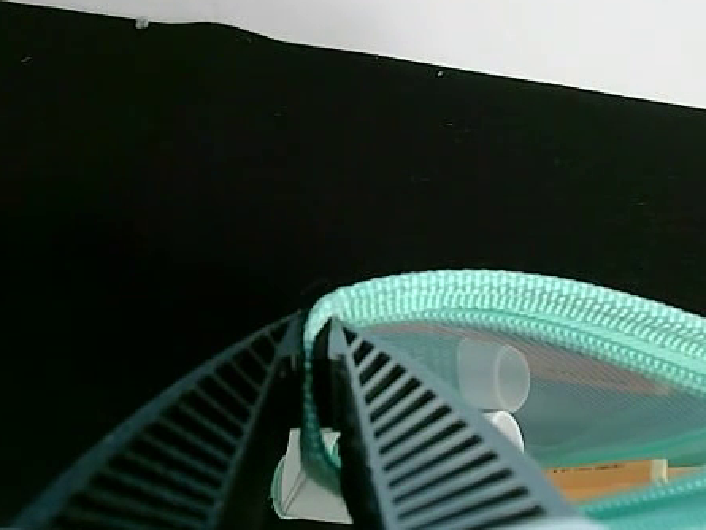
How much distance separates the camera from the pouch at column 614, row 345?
15.2 cm
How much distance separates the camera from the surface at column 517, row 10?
27.4 cm
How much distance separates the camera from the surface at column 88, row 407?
25.8 cm
